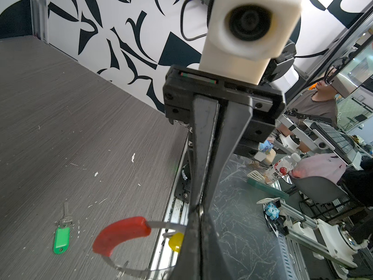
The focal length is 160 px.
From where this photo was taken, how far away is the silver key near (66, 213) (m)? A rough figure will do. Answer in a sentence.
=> That's 0.37 meters.
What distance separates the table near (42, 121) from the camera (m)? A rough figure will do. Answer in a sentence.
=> Its depth is about 0.46 meters.
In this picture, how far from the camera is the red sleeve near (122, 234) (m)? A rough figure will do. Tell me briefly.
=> Estimated at 0.12 meters.
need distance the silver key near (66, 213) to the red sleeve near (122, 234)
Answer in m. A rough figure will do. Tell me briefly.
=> Around 0.34 meters.
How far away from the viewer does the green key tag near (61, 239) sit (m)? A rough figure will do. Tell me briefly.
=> Roughly 0.34 meters from the viewpoint.
